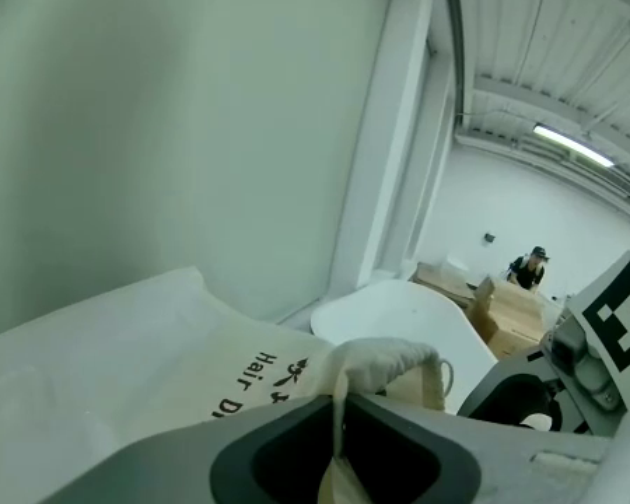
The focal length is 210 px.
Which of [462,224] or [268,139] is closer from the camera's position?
[268,139]

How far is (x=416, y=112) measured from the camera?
1.597 meters

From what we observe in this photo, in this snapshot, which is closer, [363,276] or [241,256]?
[241,256]

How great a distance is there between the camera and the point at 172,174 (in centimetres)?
40.2

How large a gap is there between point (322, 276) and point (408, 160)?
138.6cm

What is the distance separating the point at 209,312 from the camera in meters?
0.309

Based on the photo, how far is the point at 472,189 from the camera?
3101 millimetres

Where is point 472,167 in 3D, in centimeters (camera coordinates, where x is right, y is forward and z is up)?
(266.0, 305.2, 158.3)

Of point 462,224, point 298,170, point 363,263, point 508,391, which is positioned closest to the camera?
point 508,391

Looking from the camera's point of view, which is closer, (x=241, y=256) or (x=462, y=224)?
(x=241, y=256)

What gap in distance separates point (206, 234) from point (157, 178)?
0.175 meters

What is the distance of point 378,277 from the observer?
5.577 feet

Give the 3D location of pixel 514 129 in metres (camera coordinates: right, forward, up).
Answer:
(3.057, 2.364, 2.133)

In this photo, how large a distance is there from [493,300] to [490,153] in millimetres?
3039

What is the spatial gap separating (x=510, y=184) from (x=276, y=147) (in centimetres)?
410.9

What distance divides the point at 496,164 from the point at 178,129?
4338mm

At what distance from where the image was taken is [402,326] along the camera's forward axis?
53.83 inches

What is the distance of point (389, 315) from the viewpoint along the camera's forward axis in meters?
1.388

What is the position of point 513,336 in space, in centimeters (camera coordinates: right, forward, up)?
(134.4, 99.9, -53.4)

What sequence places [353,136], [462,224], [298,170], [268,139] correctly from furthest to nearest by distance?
[462,224] → [353,136] → [298,170] → [268,139]

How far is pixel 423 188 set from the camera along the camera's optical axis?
1.737m

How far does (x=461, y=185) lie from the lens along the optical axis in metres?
3.190

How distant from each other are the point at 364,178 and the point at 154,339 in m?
0.994
